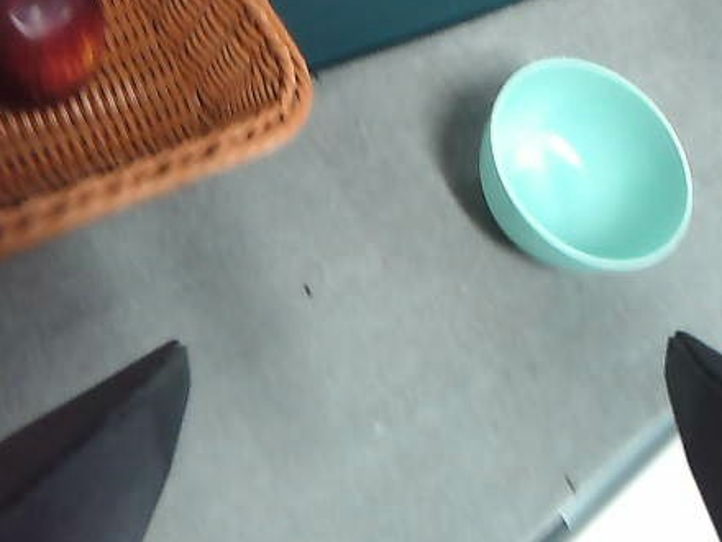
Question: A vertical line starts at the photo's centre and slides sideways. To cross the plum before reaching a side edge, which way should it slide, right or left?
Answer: Left

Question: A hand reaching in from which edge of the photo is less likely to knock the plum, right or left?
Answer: Right

